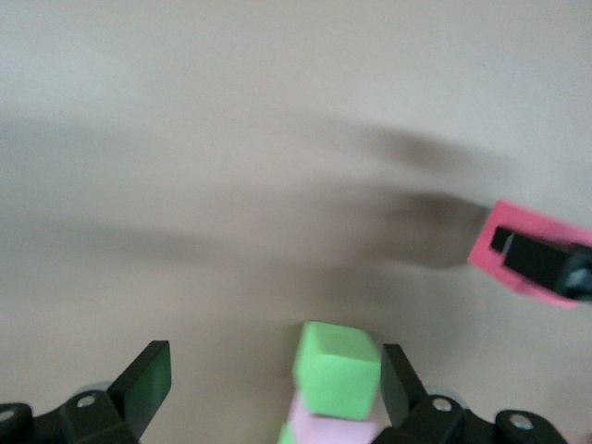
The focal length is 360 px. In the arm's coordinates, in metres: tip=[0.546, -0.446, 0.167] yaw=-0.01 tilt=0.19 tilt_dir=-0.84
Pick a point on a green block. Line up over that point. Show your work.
Green block: at (338, 358)
Where the gripper would land: (263, 252)
Error right in the picture ≈ 0.057 m
Error up in the picture ≈ -0.078 m
Picture right, in the arm's axes = (cos(yaw), sin(yaw)) = (cos(-0.01), sin(-0.01)) = (1.000, -0.010)
Picture up, in the arm's axes = (-sin(yaw), cos(yaw)) = (0.010, 1.000)
Move = error right · picture right + error up · picture up = 0.057 · (1.000, -0.010) + (-0.078) · (0.010, 1.000) = (0.056, -0.079) m
Goal = tip + move = (0.546, -0.446) + (0.056, -0.079) = (0.602, -0.525) m
Distance to move = √(0.056² + (-0.079)²) = 0.097 m
Lined up before moving (within 0.02 m)? 0.097 ≥ 0.02, so no
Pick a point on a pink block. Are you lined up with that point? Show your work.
Pink block: at (313, 429)
Where the gripper would land: (263, 252)
Error right in the picture ≈ 0.035 m
Error up in the picture ≈ -0.149 m
Picture right, in the arm's axes = (cos(yaw), sin(yaw)) = (cos(-0.01), sin(-0.01)) = (1.000, -0.010)
Picture up, in the arm's axes = (-sin(yaw), cos(yaw)) = (0.010, 1.000)
Move = error right · picture right + error up · picture up = 0.035 · (1.000, -0.010) + (-0.149) · (0.010, 1.000) = (0.034, -0.149) m
Goal = tip + move = (0.546, -0.446) + (0.034, -0.149) = (0.580, -0.595) m
Distance to move = √(0.034² + (-0.149)²) = 0.153 m
Lined up (within 0.02 m)? 0.153 ≥ 0.02, so no
